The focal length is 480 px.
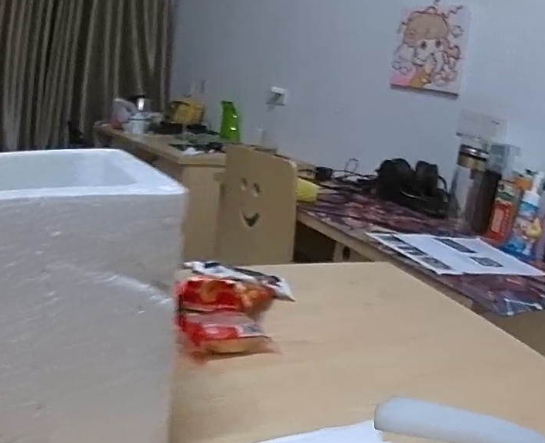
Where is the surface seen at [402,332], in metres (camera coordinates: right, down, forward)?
(0.140, 0.114, 0.486)

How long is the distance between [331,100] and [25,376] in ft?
5.896

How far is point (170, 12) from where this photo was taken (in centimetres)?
344.2

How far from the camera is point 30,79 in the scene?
303.6 cm

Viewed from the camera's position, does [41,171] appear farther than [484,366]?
No

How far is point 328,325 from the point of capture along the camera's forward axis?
0.473 m

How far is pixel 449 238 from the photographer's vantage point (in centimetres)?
99.7

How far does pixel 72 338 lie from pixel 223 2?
293.8 cm

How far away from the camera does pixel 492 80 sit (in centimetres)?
122.4

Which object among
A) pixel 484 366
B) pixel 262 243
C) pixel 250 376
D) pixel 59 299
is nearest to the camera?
pixel 59 299

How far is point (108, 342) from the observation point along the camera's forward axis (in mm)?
212

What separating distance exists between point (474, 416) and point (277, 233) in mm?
876

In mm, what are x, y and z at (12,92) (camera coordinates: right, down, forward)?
(-1794, -1034, 2975)

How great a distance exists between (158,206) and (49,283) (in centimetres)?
5.9

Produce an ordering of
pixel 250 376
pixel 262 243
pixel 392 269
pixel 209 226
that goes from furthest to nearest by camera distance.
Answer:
pixel 209 226, pixel 262 243, pixel 392 269, pixel 250 376

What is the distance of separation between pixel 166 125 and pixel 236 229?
170.4 centimetres

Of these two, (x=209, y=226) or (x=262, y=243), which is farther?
(x=209, y=226)

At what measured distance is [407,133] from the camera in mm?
1514

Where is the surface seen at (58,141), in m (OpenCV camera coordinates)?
(-1.554, -0.672, 3.277)

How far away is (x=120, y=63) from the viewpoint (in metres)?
3.388

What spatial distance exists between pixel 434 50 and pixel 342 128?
1.684ft

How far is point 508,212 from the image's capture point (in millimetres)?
1089

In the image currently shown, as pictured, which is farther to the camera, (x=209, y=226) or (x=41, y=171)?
(x=209, y=226)
